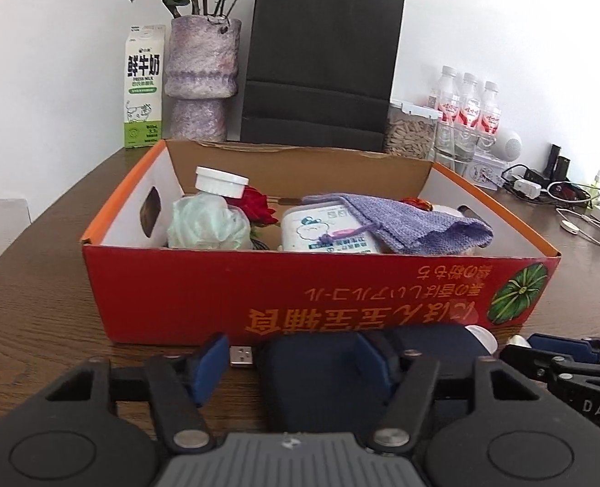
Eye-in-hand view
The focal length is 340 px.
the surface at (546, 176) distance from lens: 768 millimetres
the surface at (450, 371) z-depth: 91 millimetres
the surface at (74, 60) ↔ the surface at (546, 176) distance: 1219 millimetres
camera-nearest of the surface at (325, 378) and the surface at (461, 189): the surface at (325, 378)
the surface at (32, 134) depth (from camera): 599 millimetres
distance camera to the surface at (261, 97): 540 millimetres
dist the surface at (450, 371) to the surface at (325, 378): 80 millimetres
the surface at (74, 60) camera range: 539 millimetres
